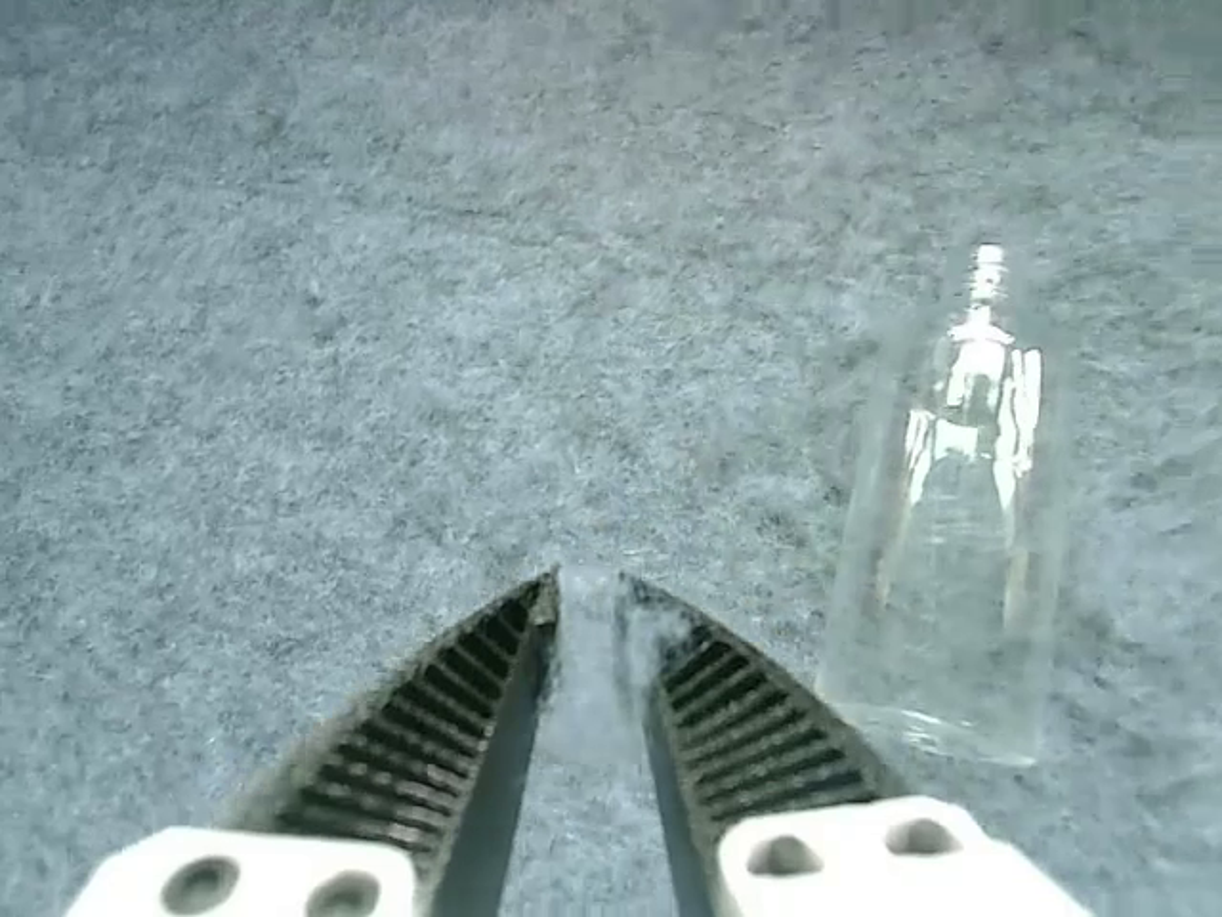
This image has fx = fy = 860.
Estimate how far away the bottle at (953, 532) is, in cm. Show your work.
Actual size: about 12.9 cm
Edges: (923, 748), (995, 245)
Size in the image = sqrt((995 - 923)^2 + (748 - 245)^2) = 508 px
Depth = focal length * actual size / size in the image = 860 * 12.9 / 508 = 21.8 cm
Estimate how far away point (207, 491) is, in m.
0.238
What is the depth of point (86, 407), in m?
0.254
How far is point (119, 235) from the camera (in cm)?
27.6
